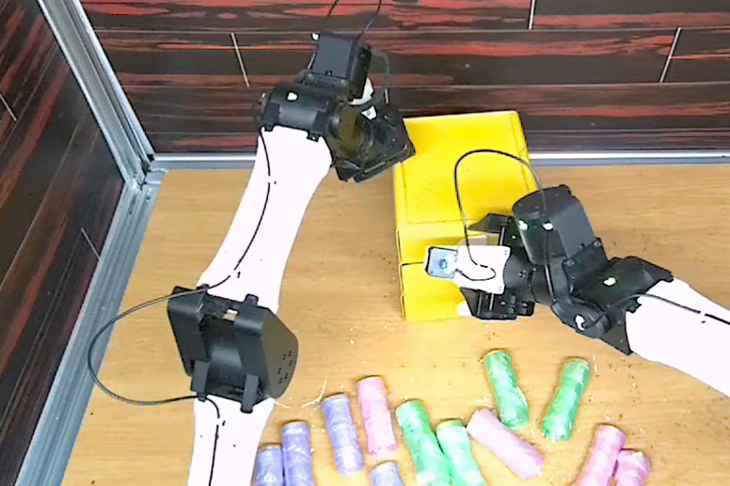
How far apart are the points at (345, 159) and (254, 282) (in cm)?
24.1
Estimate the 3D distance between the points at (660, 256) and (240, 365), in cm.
72.5
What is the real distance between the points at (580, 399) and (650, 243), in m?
0.317
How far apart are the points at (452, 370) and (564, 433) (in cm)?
17.6
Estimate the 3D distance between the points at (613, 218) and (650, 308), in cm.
57.9
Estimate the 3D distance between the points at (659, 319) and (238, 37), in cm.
77.7
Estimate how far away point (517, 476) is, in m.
0.869
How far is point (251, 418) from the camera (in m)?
0.648
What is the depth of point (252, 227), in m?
0.630
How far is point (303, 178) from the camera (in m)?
0.661
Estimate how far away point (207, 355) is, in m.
0.645
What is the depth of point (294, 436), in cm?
89.0
